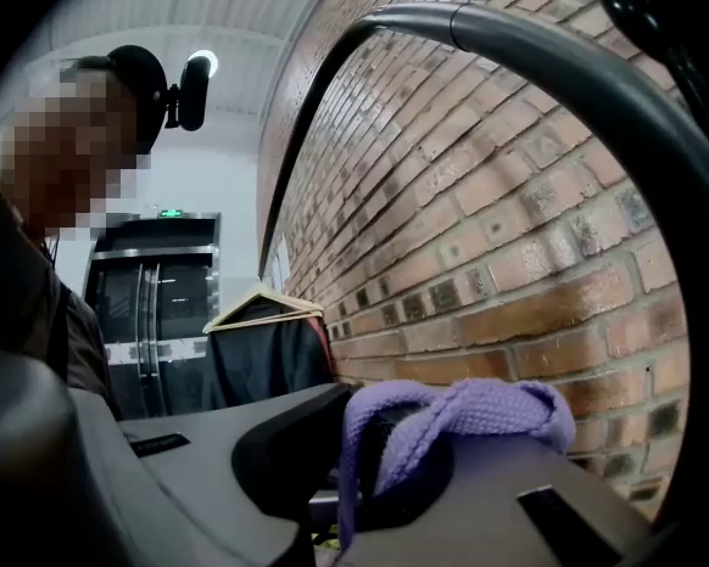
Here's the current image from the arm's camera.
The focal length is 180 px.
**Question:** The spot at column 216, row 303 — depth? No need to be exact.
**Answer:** It's 208 centimetres away.

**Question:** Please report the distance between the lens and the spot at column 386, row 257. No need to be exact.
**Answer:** Depth: 40 centimetres.

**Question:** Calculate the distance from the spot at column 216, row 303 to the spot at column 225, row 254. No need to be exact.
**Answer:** Around 70 centimetres.

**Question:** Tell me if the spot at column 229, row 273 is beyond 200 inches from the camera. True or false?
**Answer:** false

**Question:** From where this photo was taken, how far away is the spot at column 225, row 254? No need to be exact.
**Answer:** It's 229 centimetres away.

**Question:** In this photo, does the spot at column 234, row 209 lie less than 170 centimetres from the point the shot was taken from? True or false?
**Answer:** false

